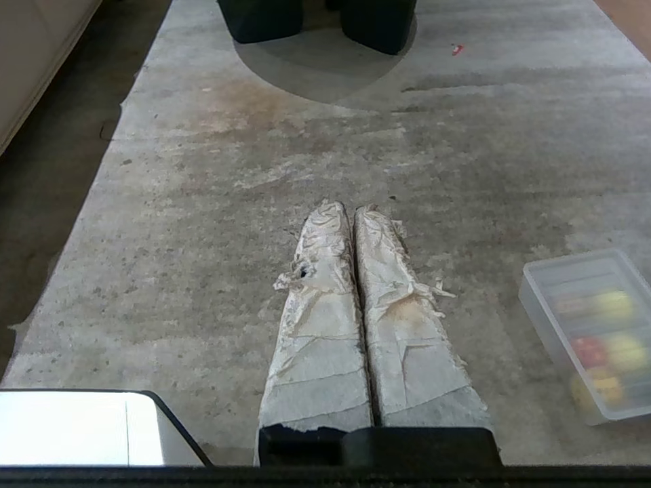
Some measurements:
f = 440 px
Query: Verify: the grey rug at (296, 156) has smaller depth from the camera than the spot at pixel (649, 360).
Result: no
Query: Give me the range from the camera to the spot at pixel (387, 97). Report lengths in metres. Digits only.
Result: 1.210
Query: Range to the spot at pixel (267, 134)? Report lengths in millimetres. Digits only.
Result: 1144
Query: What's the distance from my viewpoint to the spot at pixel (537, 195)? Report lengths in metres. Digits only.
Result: 0.956
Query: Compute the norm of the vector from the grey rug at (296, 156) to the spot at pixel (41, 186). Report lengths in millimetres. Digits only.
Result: 649
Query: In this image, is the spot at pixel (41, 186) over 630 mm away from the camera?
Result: yes
